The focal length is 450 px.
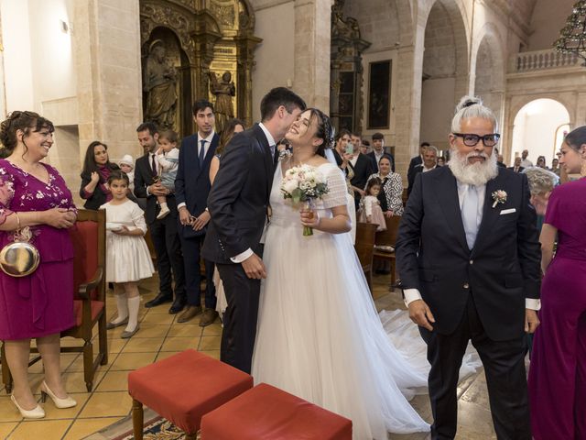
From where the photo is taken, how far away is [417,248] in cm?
218

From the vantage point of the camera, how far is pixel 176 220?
456cm

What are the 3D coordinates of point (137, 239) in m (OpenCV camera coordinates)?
(-1.43, 0.18, 4.12)

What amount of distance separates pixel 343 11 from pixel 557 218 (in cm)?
1209

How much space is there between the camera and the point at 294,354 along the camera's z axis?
255cm

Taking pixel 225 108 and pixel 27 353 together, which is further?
pixel 225 108

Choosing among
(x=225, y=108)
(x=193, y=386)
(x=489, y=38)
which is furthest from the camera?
(x=489, y=38)

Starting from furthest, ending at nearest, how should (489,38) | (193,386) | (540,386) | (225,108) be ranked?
1. (489,38)
2. (225,108)
3. (540,386)
4. (193,386)

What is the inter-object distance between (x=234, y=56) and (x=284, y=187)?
8.19 metres

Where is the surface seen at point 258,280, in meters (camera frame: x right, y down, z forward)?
(-0.20, 0.34, 2.57)

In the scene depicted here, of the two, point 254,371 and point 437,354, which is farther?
point 254,371

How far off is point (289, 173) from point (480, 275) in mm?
1040

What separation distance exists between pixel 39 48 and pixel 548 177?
775cm

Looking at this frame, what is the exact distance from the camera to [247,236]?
8.13ft

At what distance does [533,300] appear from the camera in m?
2.04

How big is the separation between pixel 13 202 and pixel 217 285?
1.75 metres

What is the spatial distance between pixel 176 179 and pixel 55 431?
93.9 inches

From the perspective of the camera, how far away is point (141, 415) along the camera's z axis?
2150 mm

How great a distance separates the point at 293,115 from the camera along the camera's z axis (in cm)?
260

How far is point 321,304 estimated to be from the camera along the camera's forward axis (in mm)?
2572

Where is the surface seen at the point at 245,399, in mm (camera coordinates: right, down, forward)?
(-190, 720, 1797)

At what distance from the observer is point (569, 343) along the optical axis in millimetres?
2363

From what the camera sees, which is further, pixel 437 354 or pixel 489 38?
pixel 489 38
